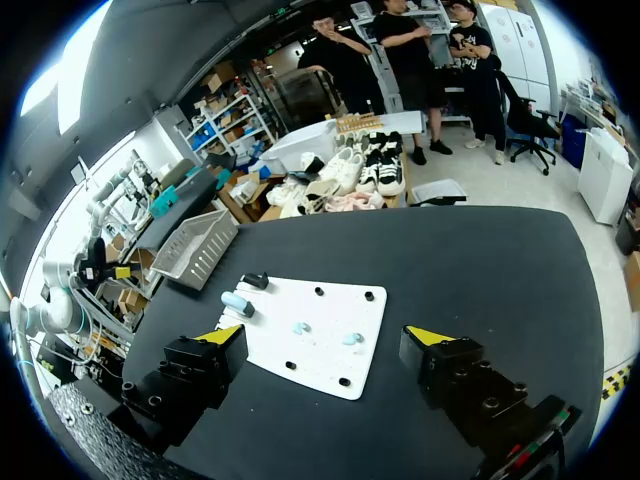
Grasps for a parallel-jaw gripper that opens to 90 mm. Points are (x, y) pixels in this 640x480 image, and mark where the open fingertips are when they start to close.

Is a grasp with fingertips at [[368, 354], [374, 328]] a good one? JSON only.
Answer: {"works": false, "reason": "misses"}

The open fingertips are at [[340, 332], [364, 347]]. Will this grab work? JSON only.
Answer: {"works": true}

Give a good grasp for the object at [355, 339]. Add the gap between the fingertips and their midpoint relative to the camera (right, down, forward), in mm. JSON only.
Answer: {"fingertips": [[352, 327], [352, 352]], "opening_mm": 36, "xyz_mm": [36, 114, 252]}

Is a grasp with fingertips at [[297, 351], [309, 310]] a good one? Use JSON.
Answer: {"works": true}

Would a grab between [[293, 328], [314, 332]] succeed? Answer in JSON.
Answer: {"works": true}

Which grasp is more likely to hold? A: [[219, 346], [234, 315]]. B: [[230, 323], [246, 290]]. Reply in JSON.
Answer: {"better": "B", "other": "misses"}

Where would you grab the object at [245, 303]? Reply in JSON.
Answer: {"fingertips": [[235, 318], [247, 296]]}

